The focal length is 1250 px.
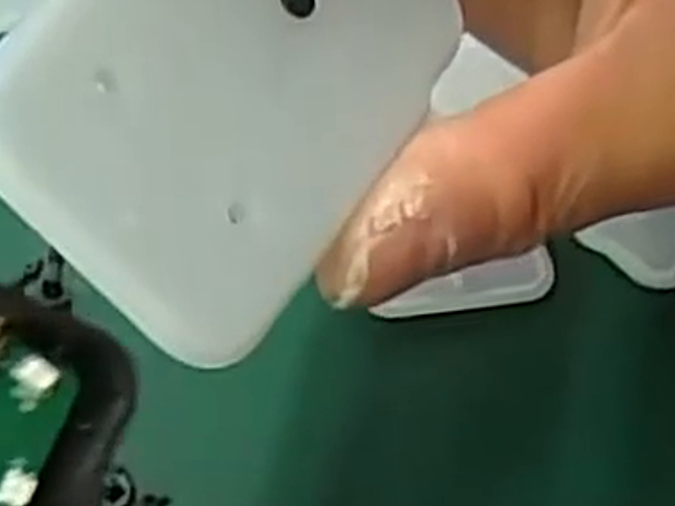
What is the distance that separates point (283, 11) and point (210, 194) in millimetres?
27

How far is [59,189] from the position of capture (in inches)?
4.93

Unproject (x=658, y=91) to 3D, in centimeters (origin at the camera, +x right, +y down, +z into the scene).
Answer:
(3.9, -2.0, 16.1)

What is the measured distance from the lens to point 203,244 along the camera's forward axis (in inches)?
5.28

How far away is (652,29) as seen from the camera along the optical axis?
6.33 inches

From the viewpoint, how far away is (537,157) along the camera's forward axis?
154 mm

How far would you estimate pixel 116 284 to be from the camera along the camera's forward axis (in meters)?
0.128

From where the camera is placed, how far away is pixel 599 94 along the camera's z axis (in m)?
0.159

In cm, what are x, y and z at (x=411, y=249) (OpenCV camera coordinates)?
(0.8, 0.0, 15.0)

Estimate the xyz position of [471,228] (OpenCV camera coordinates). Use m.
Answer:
(0.016, -0.003, 0.153)

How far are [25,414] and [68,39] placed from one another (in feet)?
0.147

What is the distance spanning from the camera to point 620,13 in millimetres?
162

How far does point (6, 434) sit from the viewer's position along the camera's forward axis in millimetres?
143

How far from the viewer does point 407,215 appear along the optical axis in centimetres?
14.8
